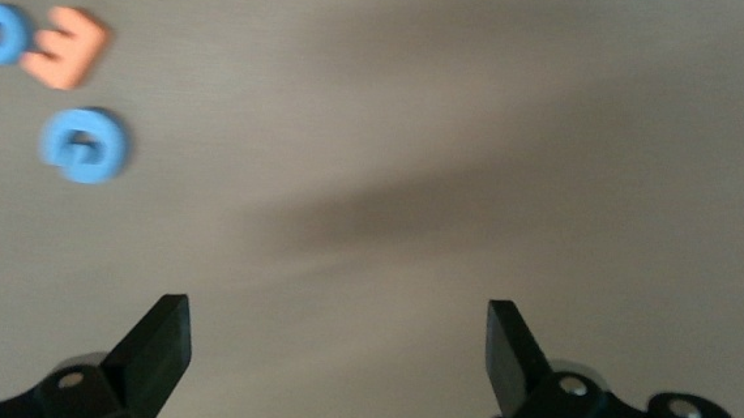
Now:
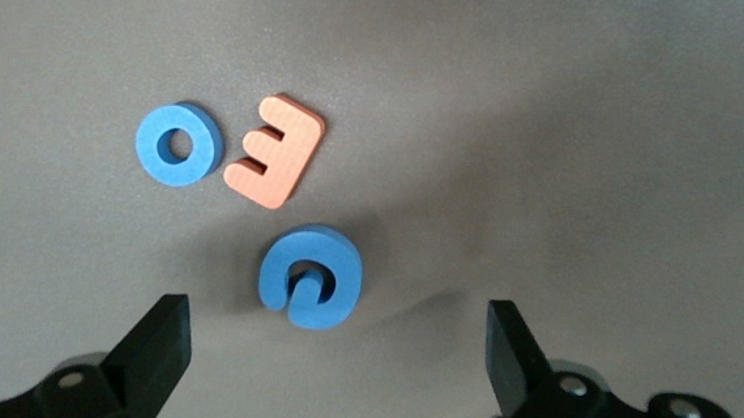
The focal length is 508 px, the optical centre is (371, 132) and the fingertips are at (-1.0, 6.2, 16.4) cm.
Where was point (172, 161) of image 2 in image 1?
out of view
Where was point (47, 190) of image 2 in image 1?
out of view
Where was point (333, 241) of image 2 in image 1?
[105, 121]
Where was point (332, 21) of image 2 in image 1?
out of view
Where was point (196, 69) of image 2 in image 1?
out of view
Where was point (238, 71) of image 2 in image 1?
out of view
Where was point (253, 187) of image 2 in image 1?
[46, 71]
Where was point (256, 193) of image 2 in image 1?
[47, 76]
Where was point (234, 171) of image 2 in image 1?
[34, 58]
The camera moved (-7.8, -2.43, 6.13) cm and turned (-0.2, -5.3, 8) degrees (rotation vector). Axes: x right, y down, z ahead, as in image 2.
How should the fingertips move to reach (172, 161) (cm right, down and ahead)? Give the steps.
In image 1: out of view, so can't triangulate
Estimated depth ~ 15.7 cm
Right of the camera = (x - centre x) * depth / focal length = (172 - 371) * 15.7 / 508 = -6.2 cm
Down from the camera = (y - centre y) * depth / focal length = (161 - 132) * 15.7 / 508 = 0.9 cm
From the fingertips = (right, down, depth) - fingertips = (-6.2, 0.9, 15.7) - (-1.0, 6.2, 16.4) = (-5.2, -5.3, -0.7) cm
Is that point where the fingertips would close? no
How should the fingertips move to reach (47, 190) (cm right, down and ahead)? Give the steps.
In image 1: out of view, so can't triangulate
Estimated depth ~ 16.5 cm
Right of the camera = (x - centre x) * depth / focal length = (47 - 371) * 16.5 / 508 = -10.5 cm
Down from the camera = (y - centre y) * depth / focal length = (190 - 132) * 16.5 / 508 = 1.9 cm
From the fingertips = (right, down, depth) - fingertips = (-10.5, 1.9, 16.5) - (-1.0, 6.2, 16.4) = (-9.5, -4.3, 0.1) cm
Is that point where the fingertips would close? no
